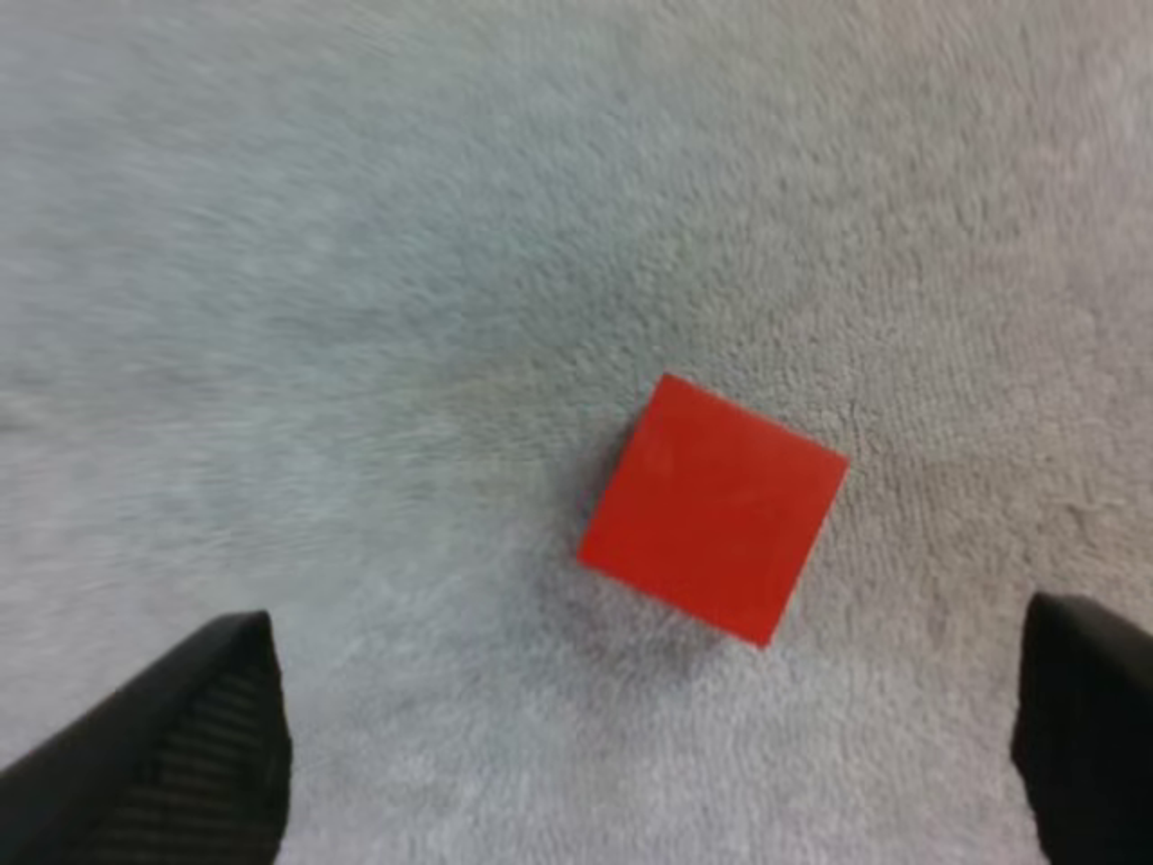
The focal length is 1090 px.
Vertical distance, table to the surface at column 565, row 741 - 0 mm
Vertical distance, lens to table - 244 mm
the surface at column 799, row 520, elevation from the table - 38 mm
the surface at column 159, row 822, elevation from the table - 159 mm
